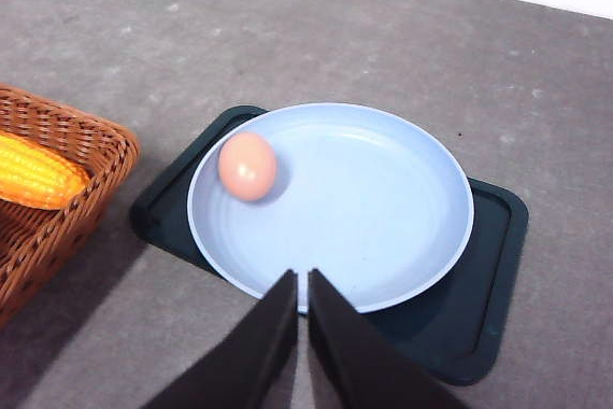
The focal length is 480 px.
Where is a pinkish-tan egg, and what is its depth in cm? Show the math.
Position in the image: (248, 165)
Opposite edges: (248, 132), (248, 200)
Span in pixels = 200 - 132 = 68 px
Real span ~ 5.1 cm
Distance from the camera = focal length * real span / span in pixels = 480 * 5.1 / 68 = 36.0 cm
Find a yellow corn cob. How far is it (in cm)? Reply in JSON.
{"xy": [8, 163], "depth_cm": 33.5}
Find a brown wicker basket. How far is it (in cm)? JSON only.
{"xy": [44, 231], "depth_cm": 27.9}
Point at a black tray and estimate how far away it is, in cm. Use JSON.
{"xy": [473, 330], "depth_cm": 29.9}
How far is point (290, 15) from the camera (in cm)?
58.7
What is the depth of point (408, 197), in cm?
36.5
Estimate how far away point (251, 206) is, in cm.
36.2
